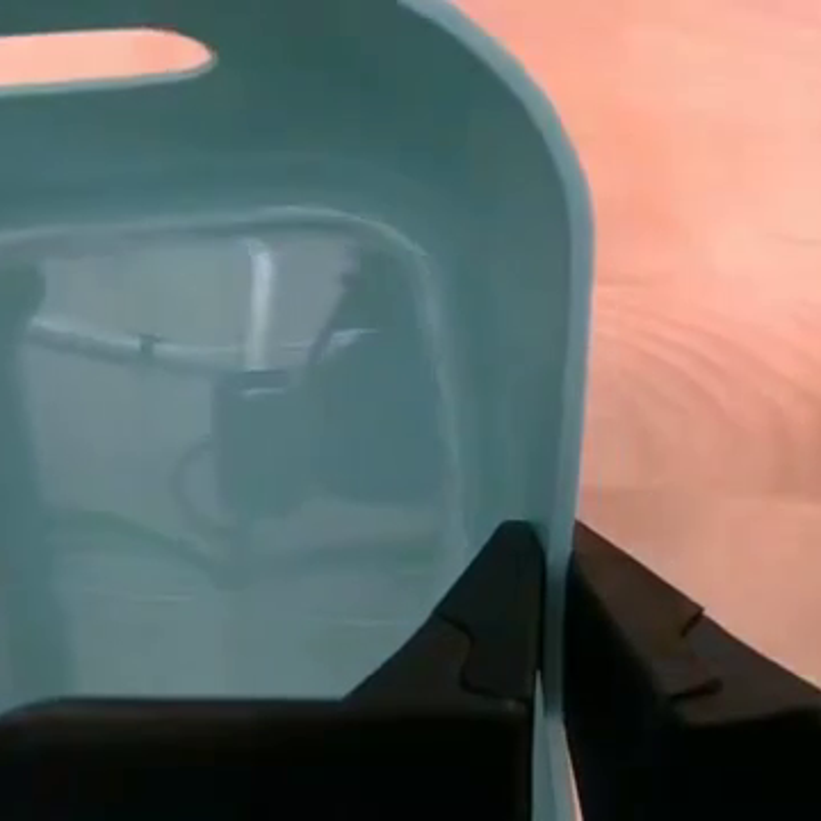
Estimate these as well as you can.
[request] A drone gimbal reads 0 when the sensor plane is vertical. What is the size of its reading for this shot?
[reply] 81 degrees
